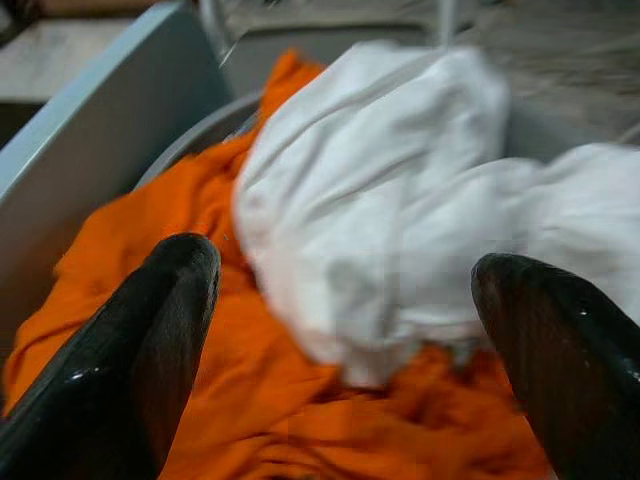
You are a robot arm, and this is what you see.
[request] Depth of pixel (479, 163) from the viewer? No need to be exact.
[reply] 25 cm
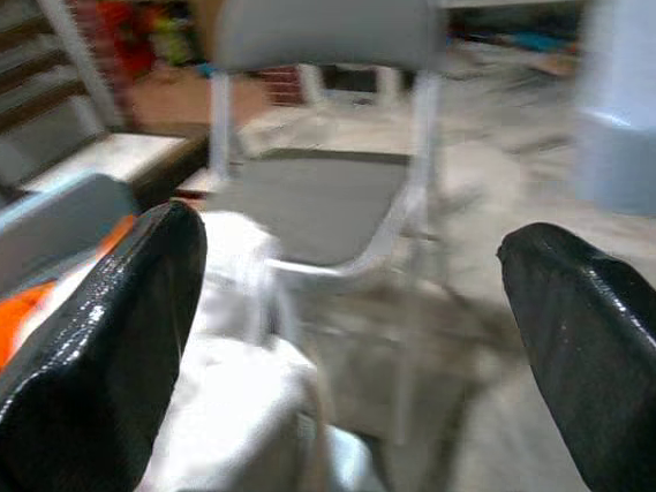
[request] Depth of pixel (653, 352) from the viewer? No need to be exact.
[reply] 6 cm
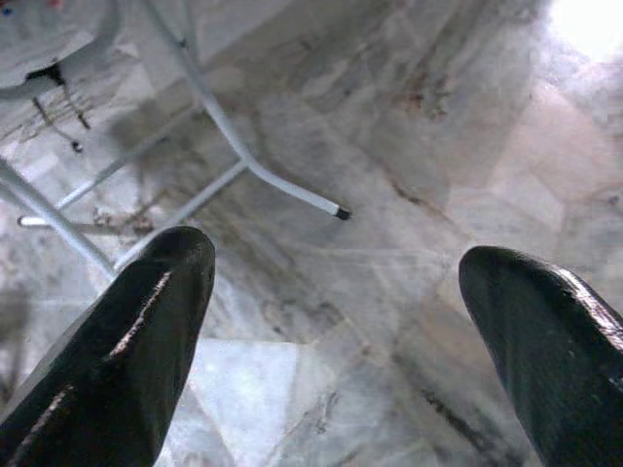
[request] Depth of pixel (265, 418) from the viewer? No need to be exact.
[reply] 71 cm
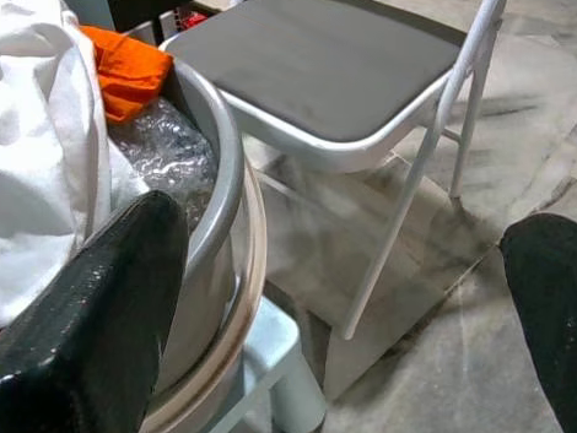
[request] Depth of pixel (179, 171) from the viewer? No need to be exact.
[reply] 39 cm
